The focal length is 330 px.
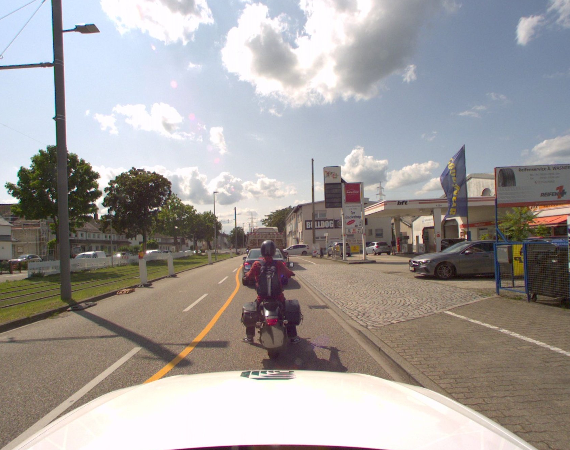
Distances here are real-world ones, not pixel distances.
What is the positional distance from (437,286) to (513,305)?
11.0 feet

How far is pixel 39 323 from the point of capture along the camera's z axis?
23.1 ft

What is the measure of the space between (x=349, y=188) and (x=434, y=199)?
335 inches

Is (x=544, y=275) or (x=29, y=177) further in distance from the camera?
(x=29, y=177)

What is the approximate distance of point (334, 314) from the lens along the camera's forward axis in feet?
24.1

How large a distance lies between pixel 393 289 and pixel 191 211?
53.3m

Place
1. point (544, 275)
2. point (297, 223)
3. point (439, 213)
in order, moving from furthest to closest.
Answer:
point (297, 223), point (439, 213), point (544, 275)

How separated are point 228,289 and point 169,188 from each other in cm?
3309

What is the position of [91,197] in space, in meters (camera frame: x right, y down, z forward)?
(-15.17, -2.12, 24.81)

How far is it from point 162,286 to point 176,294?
3455 millimetres

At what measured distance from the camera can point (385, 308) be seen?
24.7 ft

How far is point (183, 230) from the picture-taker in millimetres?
62834

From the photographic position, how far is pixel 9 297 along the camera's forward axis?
11.2 meters

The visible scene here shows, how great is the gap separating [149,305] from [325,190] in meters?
19.2

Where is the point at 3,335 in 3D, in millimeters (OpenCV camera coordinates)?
(-5718, 2200, 6133)

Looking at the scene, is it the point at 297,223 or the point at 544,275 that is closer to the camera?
the point at 544,275

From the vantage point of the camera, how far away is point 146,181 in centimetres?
3882

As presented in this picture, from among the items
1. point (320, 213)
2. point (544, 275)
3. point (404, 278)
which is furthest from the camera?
point (320, 213)

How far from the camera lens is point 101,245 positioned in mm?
63811

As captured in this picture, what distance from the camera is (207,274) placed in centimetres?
1860

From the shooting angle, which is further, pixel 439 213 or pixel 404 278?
pixel 439 213

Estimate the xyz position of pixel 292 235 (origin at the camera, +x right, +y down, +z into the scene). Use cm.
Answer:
(134, 235, 6843)

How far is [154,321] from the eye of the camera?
668 cm
